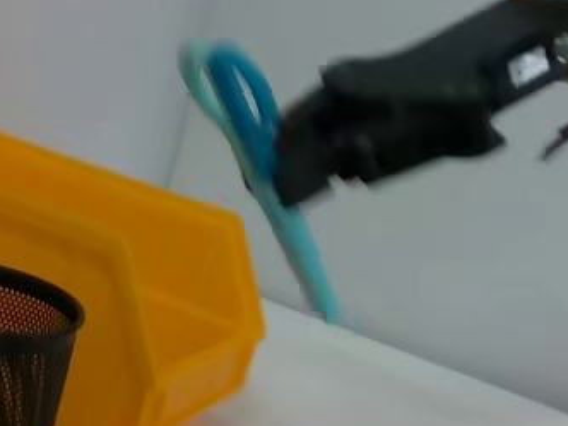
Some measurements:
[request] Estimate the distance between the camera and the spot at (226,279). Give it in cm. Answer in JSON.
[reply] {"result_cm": 60.2}
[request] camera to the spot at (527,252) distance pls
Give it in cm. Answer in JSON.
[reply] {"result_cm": 86.4}
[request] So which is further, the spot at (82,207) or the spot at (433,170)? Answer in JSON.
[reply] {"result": "spot at (433,170)"}
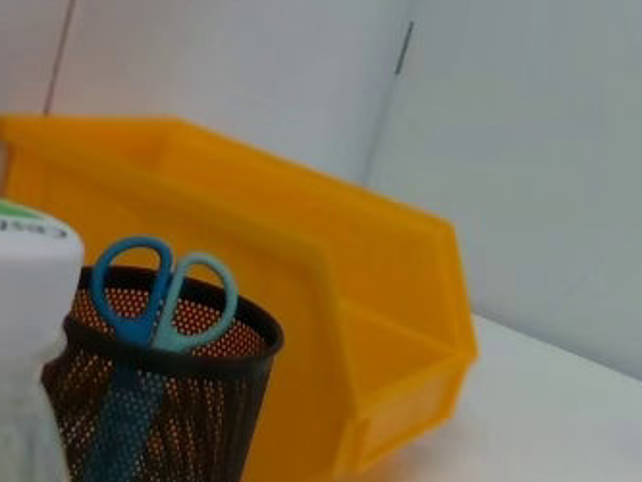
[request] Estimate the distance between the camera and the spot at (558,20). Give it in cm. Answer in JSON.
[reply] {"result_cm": 86.9}
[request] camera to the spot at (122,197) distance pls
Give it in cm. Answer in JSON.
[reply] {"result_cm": 52.9}
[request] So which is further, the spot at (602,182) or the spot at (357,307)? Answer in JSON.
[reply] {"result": "spot at (602,182)"}
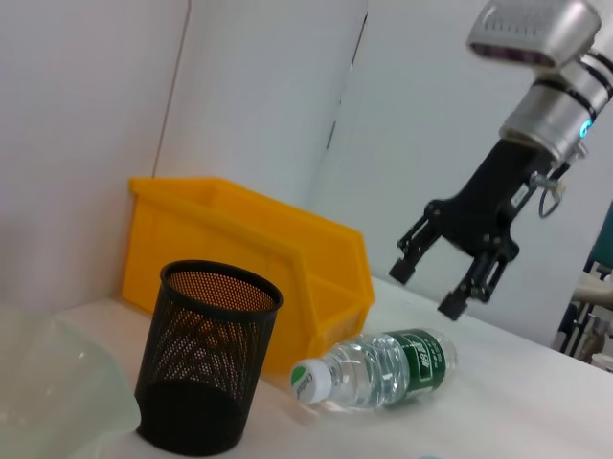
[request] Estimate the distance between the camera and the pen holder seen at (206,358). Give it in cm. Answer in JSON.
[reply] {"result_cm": 36.3}
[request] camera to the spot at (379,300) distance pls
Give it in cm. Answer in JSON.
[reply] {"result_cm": 78.5}
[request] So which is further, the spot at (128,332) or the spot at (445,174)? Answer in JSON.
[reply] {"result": "spot at (445,174)"}
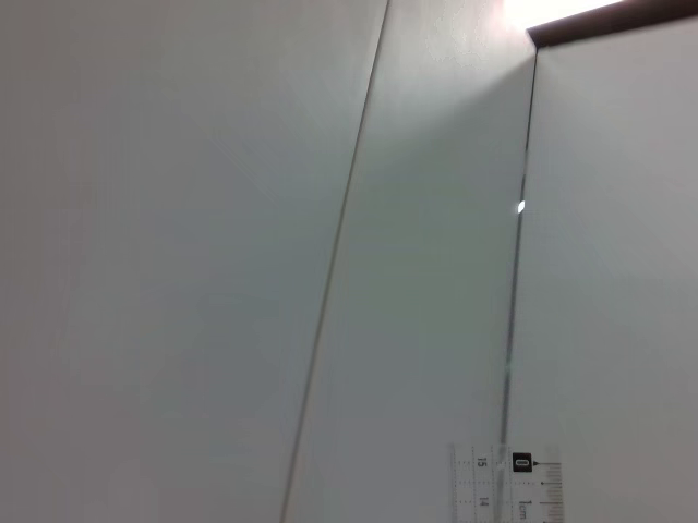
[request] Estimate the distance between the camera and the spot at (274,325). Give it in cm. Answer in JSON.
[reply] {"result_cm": 51.0}
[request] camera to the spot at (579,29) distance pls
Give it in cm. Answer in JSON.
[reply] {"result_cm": 110.1}
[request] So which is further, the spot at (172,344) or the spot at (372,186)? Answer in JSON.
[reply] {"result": "spot at (372,186)"}
